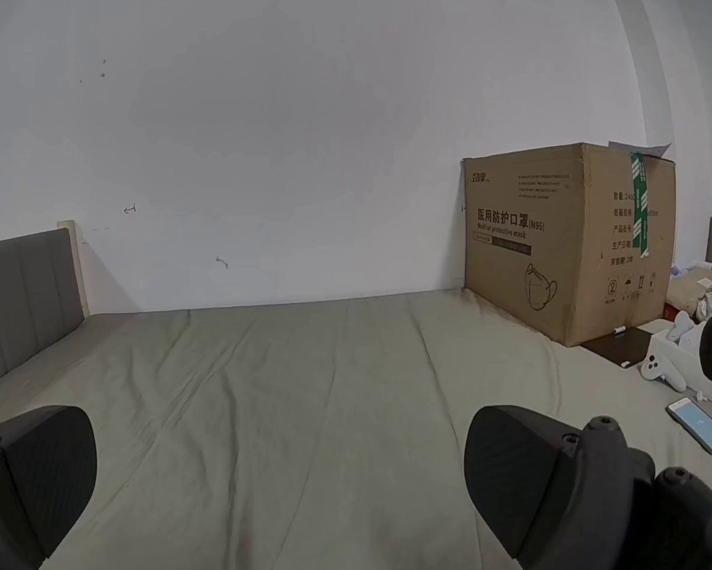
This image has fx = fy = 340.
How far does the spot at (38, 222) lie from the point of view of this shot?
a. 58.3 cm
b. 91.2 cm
b

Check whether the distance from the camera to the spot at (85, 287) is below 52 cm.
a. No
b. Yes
a

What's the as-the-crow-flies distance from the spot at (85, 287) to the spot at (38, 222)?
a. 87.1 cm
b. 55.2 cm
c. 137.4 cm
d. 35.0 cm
d

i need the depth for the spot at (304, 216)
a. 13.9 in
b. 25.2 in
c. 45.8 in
c

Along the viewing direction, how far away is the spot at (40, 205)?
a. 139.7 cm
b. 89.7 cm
b

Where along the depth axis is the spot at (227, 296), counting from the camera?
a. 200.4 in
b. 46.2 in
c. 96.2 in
b

